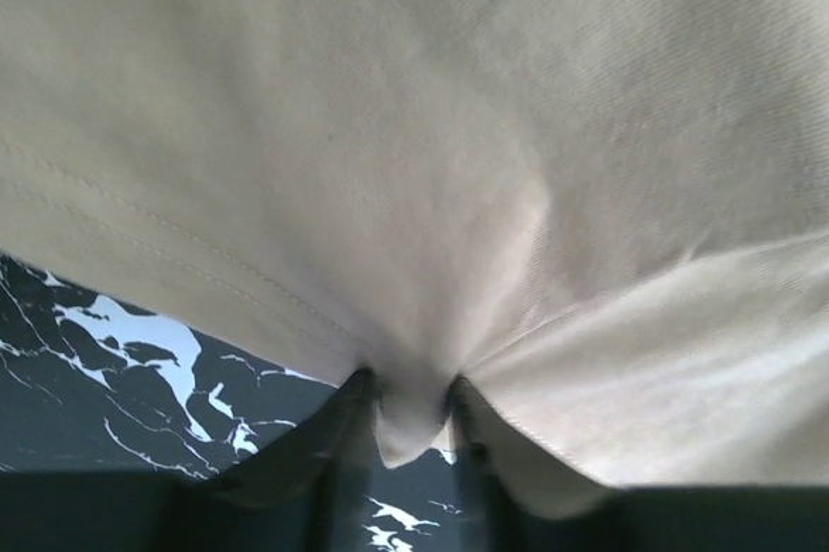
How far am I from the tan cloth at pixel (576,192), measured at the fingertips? About 6.7 cm.
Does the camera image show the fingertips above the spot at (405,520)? Yes.
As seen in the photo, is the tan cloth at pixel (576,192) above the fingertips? Yes.
